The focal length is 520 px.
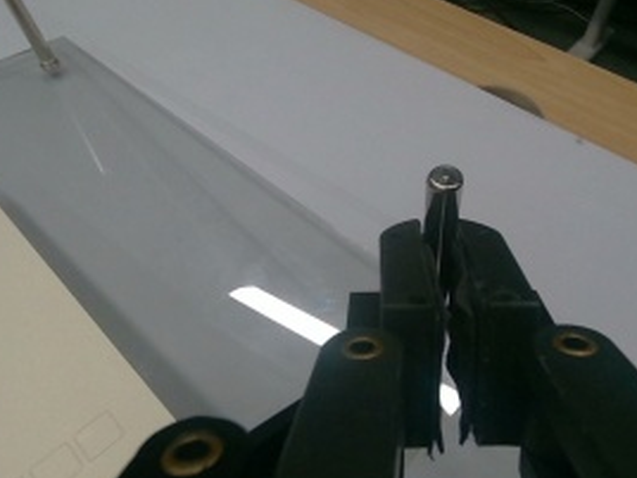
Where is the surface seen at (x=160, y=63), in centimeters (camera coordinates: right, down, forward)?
(-7.6, -8.7, 26.4)

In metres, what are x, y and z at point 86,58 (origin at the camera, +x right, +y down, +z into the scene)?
(-0.111, -0.088, 0.265)

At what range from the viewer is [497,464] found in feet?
0.487

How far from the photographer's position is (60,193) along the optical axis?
213 mm

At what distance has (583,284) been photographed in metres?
0.185

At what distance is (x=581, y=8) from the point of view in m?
1.537

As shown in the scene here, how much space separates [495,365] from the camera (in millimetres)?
74

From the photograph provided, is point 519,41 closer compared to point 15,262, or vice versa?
point 15,262

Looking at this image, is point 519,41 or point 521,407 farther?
point 519,41

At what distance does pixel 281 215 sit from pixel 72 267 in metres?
0.074

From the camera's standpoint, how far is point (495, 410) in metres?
0.075

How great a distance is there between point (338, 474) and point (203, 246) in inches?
6.07

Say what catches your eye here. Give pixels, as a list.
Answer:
- upright steel pin [443,186]

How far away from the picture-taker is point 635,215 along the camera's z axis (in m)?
0.206

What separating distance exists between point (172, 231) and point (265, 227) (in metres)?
0.034

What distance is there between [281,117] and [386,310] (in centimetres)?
17.9

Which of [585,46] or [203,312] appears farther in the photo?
[585,46]

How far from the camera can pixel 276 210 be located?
0.208 meters
